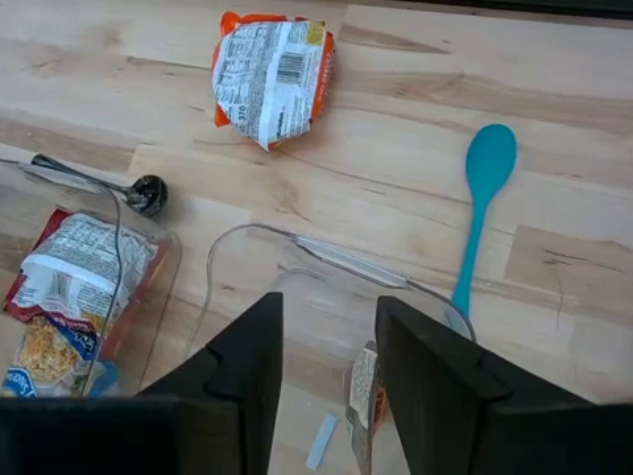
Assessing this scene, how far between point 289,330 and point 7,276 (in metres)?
0.320

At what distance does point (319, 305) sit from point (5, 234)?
14.21 inches

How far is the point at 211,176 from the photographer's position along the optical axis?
40.8cm

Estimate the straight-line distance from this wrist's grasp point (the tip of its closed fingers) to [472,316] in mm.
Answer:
254

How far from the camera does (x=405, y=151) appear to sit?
1.220 ft

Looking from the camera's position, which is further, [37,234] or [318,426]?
[37,234]

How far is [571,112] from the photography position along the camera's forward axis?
1.146 ft

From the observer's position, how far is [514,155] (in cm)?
34.2

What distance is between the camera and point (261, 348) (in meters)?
0.072

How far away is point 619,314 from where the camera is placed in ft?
1.026

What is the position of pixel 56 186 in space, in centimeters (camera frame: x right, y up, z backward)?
(-28.4, 5.5, -44.7)

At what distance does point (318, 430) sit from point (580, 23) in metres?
0.395

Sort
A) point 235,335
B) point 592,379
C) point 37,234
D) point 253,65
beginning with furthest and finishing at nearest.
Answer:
point 37,234
point 253,65
point 592,379
point 235,335

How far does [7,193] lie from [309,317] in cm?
37.7

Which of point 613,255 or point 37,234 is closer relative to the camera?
point 613,255

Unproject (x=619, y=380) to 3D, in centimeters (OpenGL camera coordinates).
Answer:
(20.8, -9.9, -30.4)

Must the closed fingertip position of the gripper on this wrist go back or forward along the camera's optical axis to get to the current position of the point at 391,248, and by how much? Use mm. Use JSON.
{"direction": "forward", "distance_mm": 247}

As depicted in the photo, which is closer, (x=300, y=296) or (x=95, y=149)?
(x=300, y=296)

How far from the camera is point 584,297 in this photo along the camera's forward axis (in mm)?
320

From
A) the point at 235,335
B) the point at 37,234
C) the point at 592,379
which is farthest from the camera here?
the point at 37,234

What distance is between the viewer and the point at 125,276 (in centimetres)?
35.8

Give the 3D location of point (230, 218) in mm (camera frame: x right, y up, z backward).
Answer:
(-81, 18, -394)

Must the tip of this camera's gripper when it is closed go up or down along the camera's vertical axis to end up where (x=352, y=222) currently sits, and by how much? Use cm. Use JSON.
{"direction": "up", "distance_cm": 3.2}

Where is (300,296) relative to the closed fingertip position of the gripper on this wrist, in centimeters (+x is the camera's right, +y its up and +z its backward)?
(-1.9, -3.1, -25.5)

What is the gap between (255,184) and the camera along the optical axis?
1.300ft

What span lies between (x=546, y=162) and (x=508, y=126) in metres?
0.042

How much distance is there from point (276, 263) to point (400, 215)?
0.373ft
